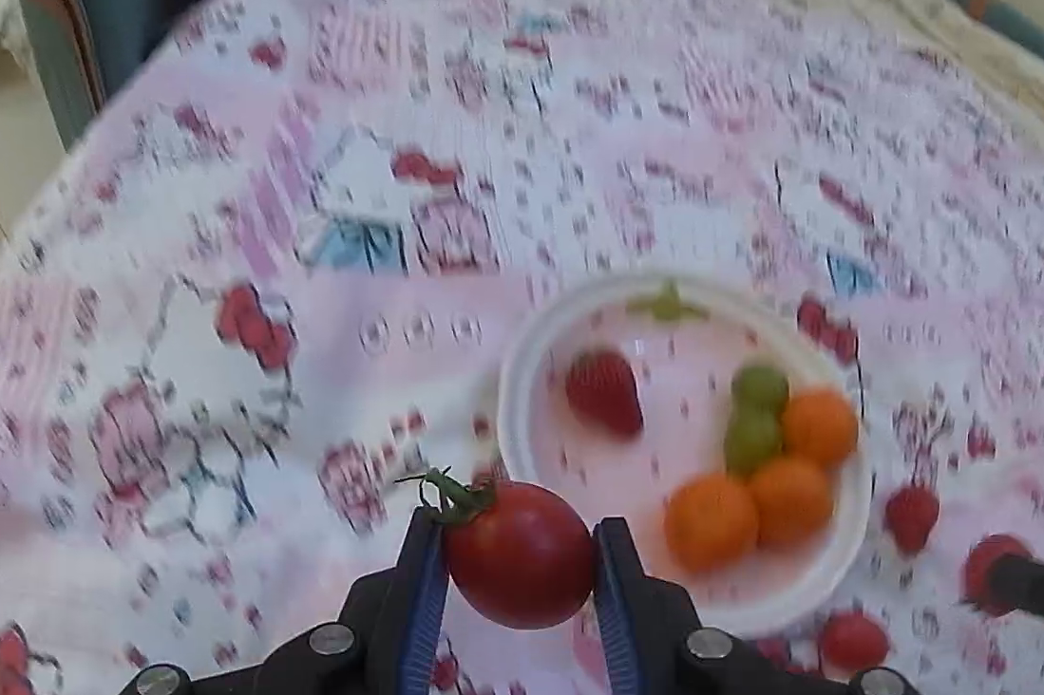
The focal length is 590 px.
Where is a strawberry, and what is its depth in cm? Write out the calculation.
Position in the image: (602, 392)
Opposite edges: (582, 352), (626, 441)
Span in the image = sqrt((626 - 582)^2 + (441 - 352)^2) = 99 px
Actual span: about 4.8 cm
Distance from the camera = focal length * actual span / span in the image = 590 * 4.8 / 99 = 28.6 cm
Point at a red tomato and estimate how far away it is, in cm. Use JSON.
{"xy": [520, 555], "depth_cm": 10.7}
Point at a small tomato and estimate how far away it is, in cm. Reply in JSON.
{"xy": [852, 641], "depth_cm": 21.5}
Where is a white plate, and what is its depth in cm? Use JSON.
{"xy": [790, 591], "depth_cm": 23.4}
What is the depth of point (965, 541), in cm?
25.8
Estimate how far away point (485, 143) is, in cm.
37.2
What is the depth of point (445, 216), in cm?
31.1
